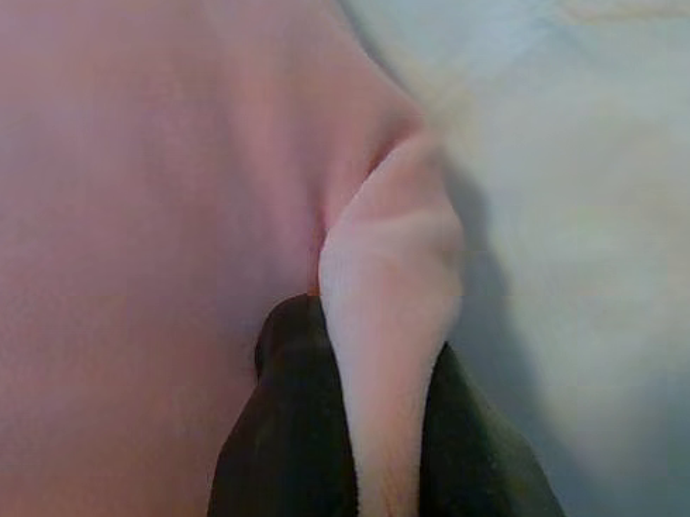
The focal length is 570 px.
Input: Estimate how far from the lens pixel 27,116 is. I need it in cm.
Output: Roughly 9.6cm from the viewpoint.
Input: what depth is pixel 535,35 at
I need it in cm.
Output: 13.6cm from the camera.
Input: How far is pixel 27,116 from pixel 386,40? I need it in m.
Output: About 0.083m, straight-line.
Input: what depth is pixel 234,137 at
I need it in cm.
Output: Close to 10.4cm.
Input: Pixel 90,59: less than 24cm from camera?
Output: Yes
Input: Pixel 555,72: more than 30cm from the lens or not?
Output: No
